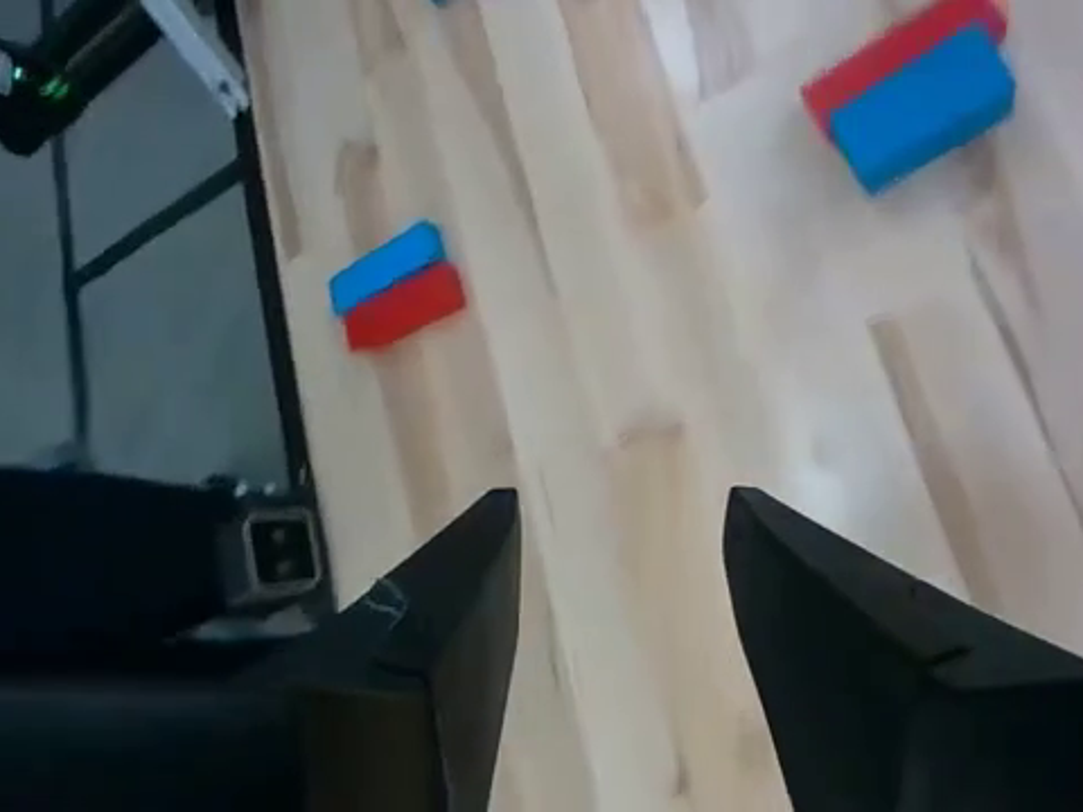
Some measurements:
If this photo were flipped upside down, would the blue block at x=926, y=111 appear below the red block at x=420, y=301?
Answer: Yes
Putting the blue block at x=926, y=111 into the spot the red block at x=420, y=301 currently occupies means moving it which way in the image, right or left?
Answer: Left
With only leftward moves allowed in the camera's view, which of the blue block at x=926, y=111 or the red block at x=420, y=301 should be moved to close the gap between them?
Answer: The blue block
